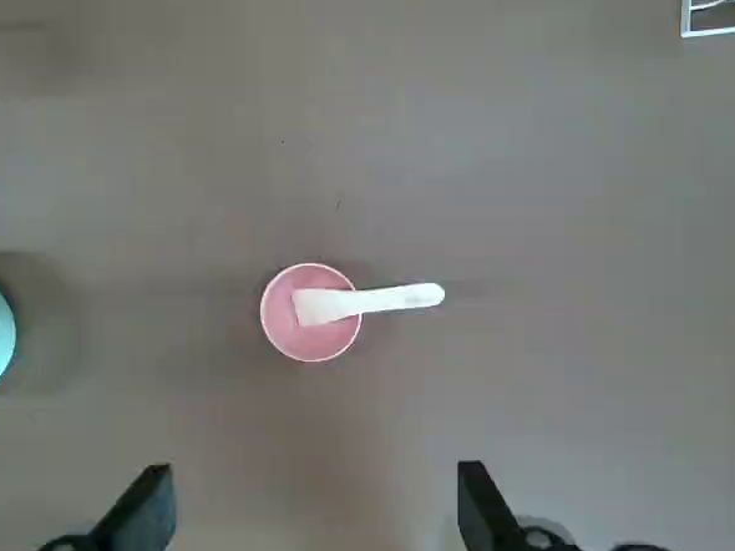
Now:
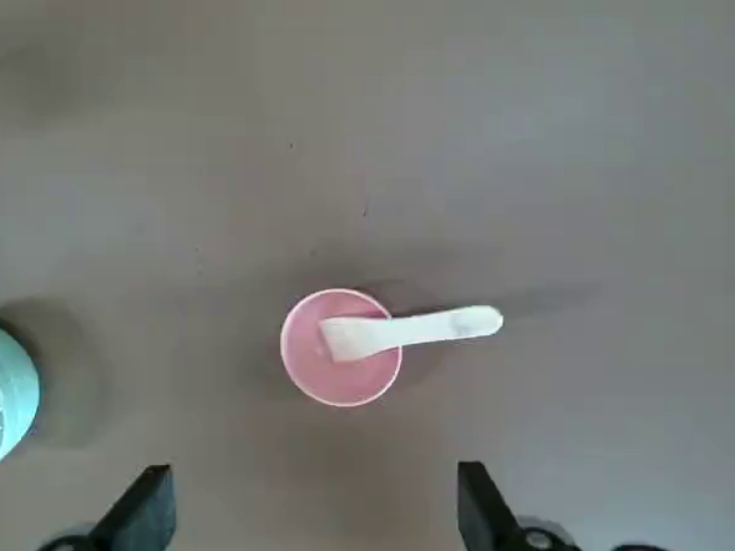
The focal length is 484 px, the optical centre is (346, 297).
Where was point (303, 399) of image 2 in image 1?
[270, 358]
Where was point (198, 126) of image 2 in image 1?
[201, 113]
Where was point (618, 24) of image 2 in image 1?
[542, 84]
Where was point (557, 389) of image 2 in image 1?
[478, 357]
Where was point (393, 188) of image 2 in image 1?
[364, 186]
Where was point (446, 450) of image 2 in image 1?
[387, 405]
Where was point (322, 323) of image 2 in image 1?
[296, 292]
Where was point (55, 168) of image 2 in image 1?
[55, 132]
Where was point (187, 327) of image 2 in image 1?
[170, 288]
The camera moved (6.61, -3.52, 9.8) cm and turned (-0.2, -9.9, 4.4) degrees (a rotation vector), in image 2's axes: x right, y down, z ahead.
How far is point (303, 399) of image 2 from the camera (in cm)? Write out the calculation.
Same point in image 1: (270, 358)
Lens distortion: small
With the camera's turn undone = (270, 358) rotated by (0.2, 9.9, -4.4) degrees = (359, 358)
Disparity in x = 359 − 303 = 56 px
Pixels from centre = 359 − 346 = 13 px
Depth = (focal length × move right − pixels from centre × move ahead) / disparity = (484 × 6.61 − 13 × 9.8) / 56 = (3199.24 − 127.4) / 56 = 3071.84 / 56 = 54.9 cm
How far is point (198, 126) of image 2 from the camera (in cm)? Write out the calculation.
Same point in image 1: (201, 113)
Lens distortion: small
With the camera's turn undone = (201, 113) rotated by (0.2, 9.9, -4.4) degrees = (275, 126)
Disparity in x = 275 − 198 = 77 px
Pixels from centre = 275 − 346 = -71 px
Depth = (focal length × move right − pixels from centre × move ahead) / disparity = (484 × 6.61 − (-71) × 9.8) / 77 = (3199.24 − (-695.8)) / 77 = 3895.04 / 77 = 50.6 cm
